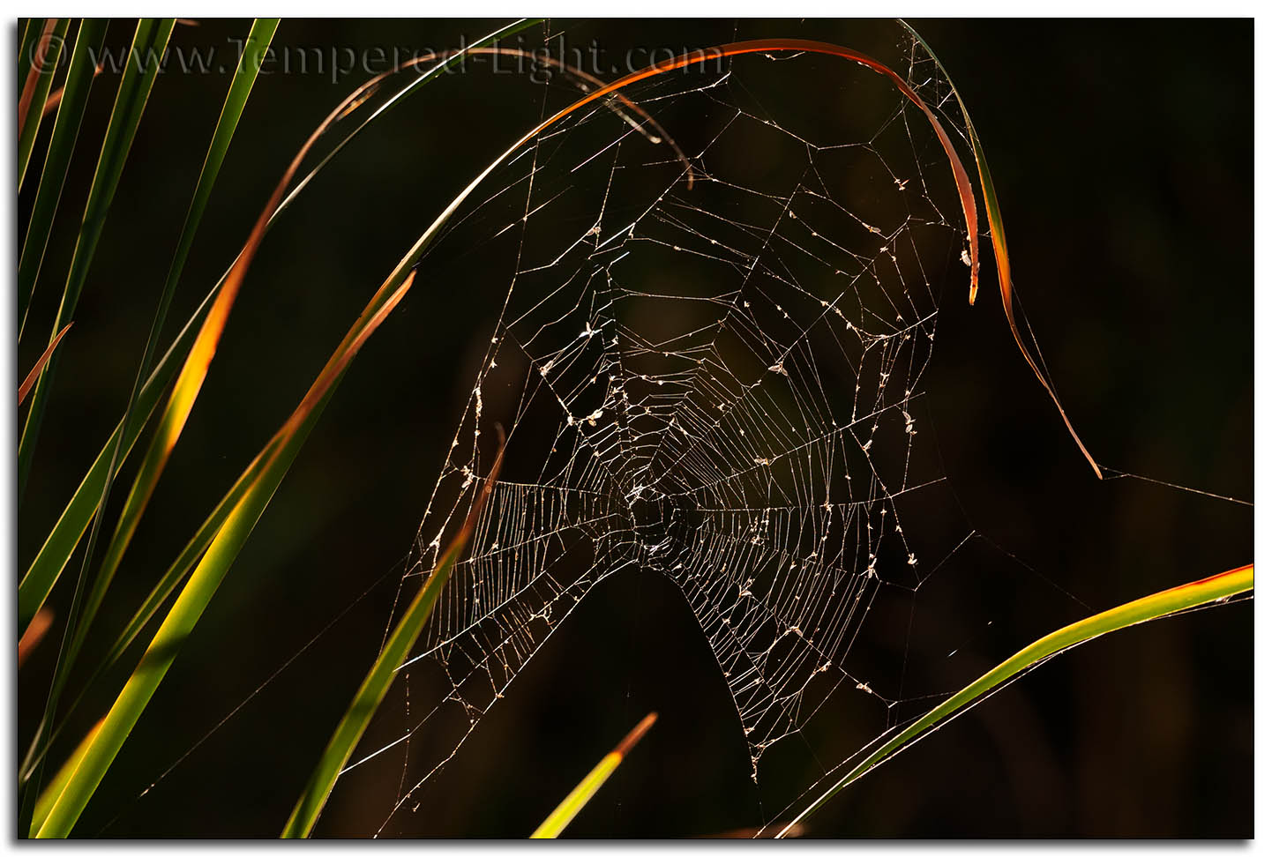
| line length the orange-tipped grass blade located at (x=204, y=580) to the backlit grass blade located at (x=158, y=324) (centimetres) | 8.4 |
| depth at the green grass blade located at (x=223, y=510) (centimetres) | 33.2 |
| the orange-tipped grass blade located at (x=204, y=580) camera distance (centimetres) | 33.7 |
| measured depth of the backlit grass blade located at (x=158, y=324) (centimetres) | 34.4 |
